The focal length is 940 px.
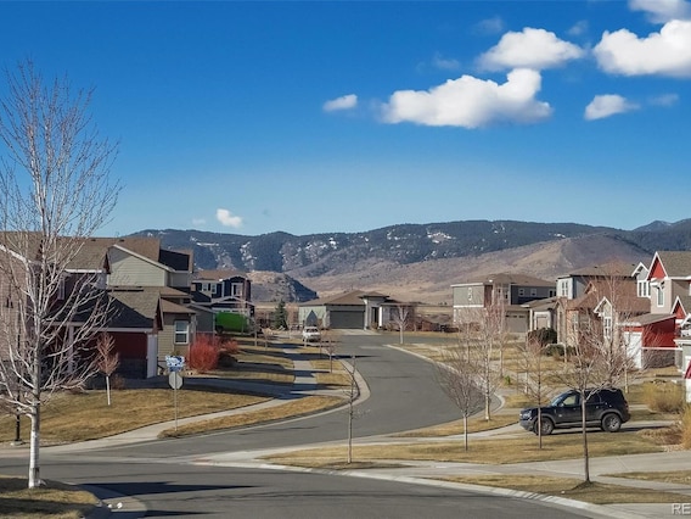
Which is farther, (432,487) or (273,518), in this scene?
(432,487)

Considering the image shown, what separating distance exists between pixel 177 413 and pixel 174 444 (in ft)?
17.8

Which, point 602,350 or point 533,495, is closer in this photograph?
point 533,495

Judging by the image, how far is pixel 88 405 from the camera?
45.5 meters

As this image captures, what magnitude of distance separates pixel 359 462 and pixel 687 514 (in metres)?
14.7

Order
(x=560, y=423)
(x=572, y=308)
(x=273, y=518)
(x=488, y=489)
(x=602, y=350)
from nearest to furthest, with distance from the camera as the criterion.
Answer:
(x=273, y=518) < (x=488, y=489) < (x=560, y=423) < (x=602, y=350) < (x=572, y=308)

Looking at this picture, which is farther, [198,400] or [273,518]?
[198,400]

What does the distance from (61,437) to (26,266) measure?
2185 cm

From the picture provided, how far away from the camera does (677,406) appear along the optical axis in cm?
4356

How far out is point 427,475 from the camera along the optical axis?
1087 inches

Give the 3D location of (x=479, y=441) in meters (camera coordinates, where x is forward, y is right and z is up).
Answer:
(37.35, 5.33, -7.22)

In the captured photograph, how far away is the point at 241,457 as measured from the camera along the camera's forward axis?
34.9 metres

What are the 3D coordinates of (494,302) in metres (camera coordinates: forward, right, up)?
(58.23, 9.22, -2.67)

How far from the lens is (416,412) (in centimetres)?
4891

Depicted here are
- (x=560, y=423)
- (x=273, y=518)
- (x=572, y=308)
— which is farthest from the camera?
(x=572, y=308)

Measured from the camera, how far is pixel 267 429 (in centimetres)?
4338

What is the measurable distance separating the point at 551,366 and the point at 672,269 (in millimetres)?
10999

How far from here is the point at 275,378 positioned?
62555 millimetres

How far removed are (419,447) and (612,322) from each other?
20.1 m

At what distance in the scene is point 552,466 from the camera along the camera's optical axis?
2913 centimetres

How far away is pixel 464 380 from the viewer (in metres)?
36.7

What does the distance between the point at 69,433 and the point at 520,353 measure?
105 feet

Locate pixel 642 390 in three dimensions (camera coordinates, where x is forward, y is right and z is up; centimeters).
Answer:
(5207, 1650, -725)
